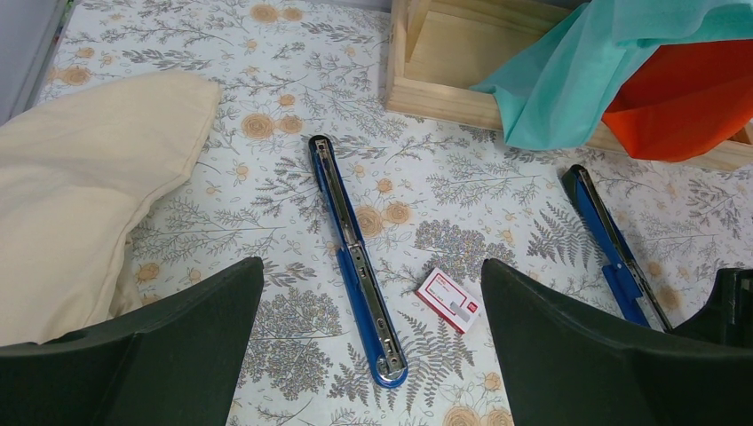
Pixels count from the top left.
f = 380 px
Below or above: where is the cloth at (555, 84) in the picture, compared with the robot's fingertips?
The cloth at (555, 84) appears above the robot's fingertips in the picture.
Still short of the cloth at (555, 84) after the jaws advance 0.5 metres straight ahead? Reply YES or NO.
NO
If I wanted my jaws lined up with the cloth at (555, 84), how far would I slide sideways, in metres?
Should be 0.210 metres to the right.
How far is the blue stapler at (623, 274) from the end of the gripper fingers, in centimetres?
43.8 centimetres in a straight line.
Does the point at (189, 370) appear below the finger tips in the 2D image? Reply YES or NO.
YES.
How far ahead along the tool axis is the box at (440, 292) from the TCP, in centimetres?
The box at (440, 292): 12.4 centimetres.
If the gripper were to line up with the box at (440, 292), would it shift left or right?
It's right for the box at (440, 292).
